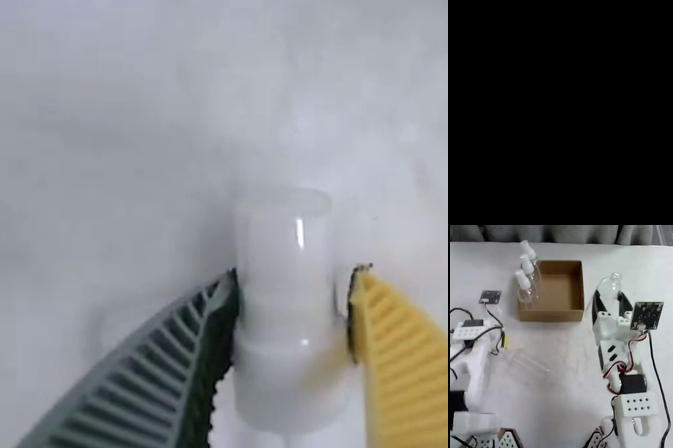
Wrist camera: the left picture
| the worktop at (69, 40) / pixel (114, 420) distance | 7 cm |
| nearer the camera, the worktop at (69, 40) or pixel (114, 420) | Pixel (114, 420) |
| pixel (444, 101)–pixel (267, 20) distance | 4 cm |
